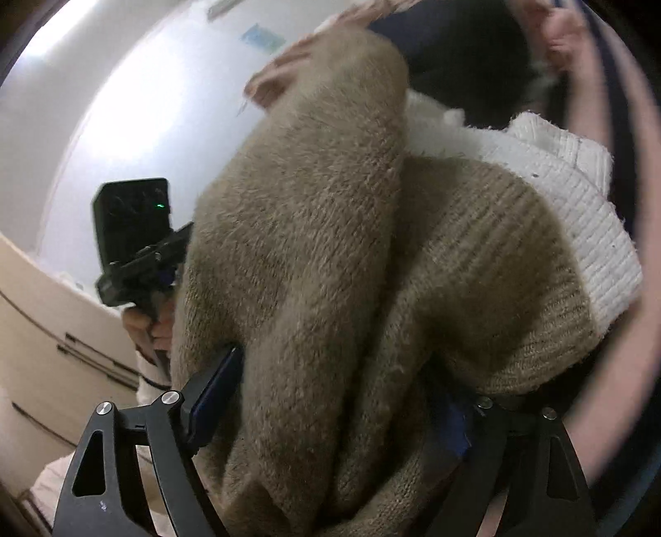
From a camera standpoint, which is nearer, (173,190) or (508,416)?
(508,416)

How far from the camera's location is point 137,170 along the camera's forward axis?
65.85 inches

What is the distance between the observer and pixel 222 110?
179.4 centimetres

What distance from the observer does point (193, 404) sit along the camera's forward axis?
6.7cm

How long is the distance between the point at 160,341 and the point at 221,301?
177 millimetres

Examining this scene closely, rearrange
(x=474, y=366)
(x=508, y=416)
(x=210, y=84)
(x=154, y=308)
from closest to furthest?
(x=508, y=416) < (x=474, y=366) < (x=154, y=308) < (x=210, y=84)

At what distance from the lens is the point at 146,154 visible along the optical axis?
5.447 feet

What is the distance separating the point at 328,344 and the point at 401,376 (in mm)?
26

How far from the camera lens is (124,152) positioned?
1561 millimetres

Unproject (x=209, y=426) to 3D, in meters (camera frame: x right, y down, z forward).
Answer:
(-0.039, 0.049, 0.068)

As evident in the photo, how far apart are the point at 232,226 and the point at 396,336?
71 mm

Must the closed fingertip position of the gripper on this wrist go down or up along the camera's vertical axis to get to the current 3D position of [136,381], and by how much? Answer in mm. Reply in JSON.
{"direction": "down", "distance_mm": 403}

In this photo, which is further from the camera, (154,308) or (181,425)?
(154,308)

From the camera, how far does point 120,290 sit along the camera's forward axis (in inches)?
6.94

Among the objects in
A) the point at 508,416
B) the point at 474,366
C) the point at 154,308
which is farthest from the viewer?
the point at 154,308

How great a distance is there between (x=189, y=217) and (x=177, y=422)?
7.642 feet

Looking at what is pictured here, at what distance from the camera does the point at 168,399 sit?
0.215 ft

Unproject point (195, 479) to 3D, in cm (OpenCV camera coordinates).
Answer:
(-3.2, 4.9, 4.2)

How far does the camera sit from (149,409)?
0.195ft

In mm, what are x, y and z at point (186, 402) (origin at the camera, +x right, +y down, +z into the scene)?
(-46, 40, 67)

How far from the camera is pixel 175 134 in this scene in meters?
1.709

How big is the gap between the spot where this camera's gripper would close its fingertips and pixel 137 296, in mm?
182

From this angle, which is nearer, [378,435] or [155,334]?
[378,435]

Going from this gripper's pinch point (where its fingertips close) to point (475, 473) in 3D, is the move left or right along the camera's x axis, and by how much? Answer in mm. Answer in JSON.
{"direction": "right", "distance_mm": 36}

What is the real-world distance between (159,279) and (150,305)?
3.0 cm

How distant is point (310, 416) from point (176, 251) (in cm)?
19.4

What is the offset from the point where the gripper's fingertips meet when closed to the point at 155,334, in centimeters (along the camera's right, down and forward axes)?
(-16.6, 1.6, 7.2)
